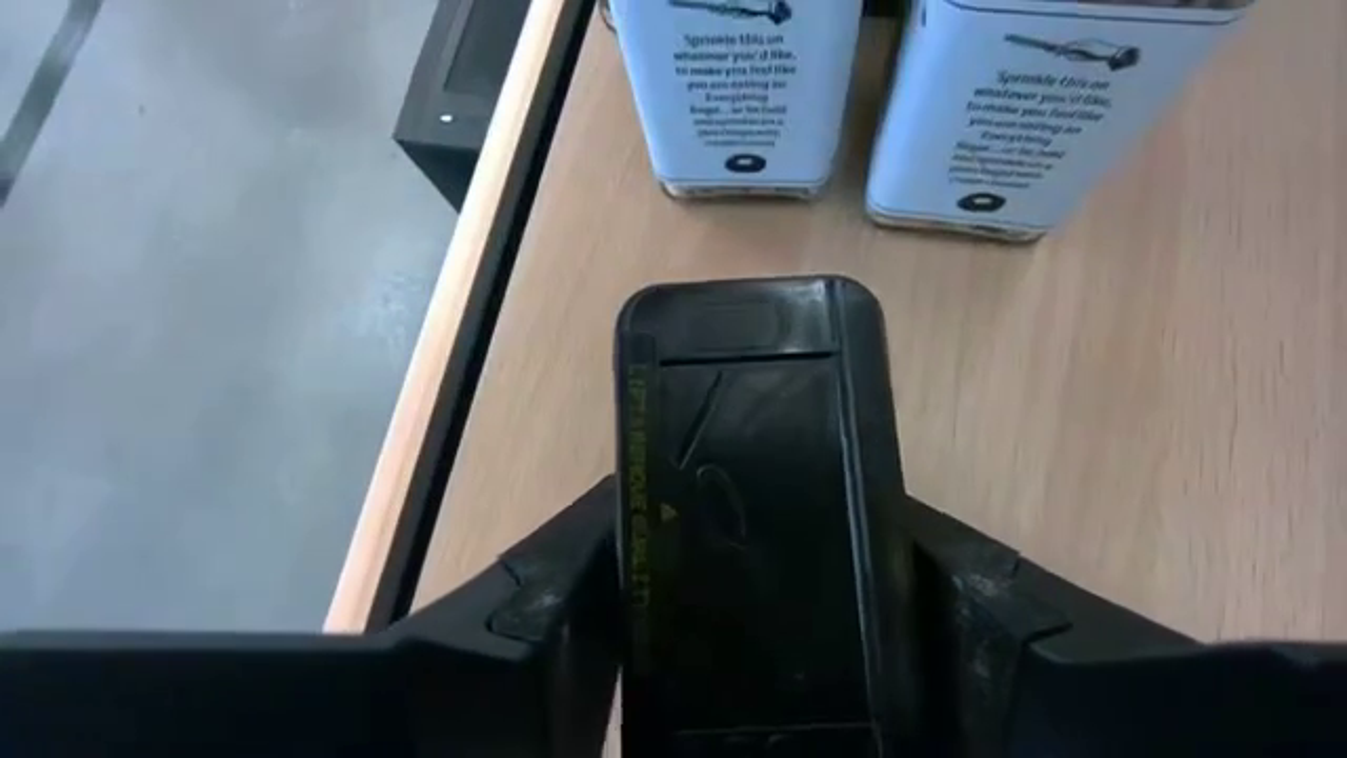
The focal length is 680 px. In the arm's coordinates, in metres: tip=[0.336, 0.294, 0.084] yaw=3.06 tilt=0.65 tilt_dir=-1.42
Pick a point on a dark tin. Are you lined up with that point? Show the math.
Dark tin: pixel (750, 495)
Where the gripper would land if lowered straight down: (741, 503)
Error right in the image ≈ 0.003 m
Error up in the image ≈ -0.003 m
Image right, in the arm's axes = (cos(yaw), sin(yaw)) = (cos(3.06), sin(3.06)) = (-0.997, 0.082)
Image up, in the arm's axes = (-sin(yaw), cos(yaw)) = (-0.082, -0.997)
Move = error right * image right + error up * image up = 0.003 * (-0.997, 0.082) + (-0.003) * (-0.082, -0.997) = (-0.003, 0.003) m
Target = tip + move = (0.336, 0.294) + (-0.003, 0.003) = (0.333, 0.297) m
Length of the move = sqrt((-0.003)^2 + 0.003^2) = 0.004 m
Lined up (within 0.02 m)? 0.004 < 0.02, so yes
